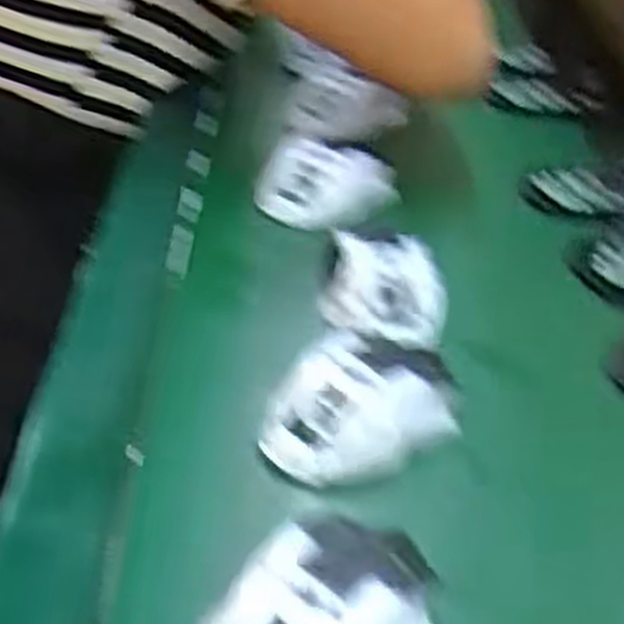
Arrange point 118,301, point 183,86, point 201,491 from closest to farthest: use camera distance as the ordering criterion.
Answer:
point 201,491 → point 118,301 → point 183,86

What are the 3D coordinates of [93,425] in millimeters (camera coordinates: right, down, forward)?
(-108, 56, 486)

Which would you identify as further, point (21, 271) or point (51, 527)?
point (21, 271)

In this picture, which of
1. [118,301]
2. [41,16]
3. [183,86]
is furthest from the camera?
[183,86]

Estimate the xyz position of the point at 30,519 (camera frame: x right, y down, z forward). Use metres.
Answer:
(-0.123, 0.091, 0.431)

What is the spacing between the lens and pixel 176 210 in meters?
0.669

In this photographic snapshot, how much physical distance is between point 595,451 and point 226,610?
232 mm

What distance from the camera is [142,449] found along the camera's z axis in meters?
0.481

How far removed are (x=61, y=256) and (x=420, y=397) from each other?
15.65 inches

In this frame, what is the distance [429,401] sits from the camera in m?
0.493

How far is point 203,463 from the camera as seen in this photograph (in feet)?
1.558

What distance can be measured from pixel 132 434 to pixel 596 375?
26.0cm

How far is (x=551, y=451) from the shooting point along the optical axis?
51.2 centimetres

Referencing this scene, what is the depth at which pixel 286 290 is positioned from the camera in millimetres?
605

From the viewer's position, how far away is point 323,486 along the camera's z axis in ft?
1.530

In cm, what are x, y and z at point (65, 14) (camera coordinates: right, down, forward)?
(-18.5, -22.3, 73.6)

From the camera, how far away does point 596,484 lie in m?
0.495

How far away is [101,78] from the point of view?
0.772 meters

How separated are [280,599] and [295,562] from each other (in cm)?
1.5

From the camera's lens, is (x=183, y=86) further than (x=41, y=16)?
Yes

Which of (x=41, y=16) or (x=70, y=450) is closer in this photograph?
(x=70, y=450)

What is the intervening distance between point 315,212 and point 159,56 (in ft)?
0.716

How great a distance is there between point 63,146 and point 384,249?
1.117ft
